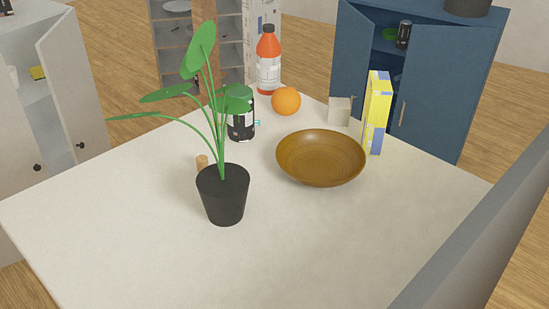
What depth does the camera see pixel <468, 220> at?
I'd say 42.9 cm.
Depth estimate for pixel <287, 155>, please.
Roughly 91.5 cm.
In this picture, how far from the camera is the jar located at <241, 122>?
Close to 93.8 cm.
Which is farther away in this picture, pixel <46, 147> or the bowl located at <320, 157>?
That would be pixel <46, 147>.
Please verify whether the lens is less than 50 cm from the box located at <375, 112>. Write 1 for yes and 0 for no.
0
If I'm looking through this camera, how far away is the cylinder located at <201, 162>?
Looks like 87.0 cm.
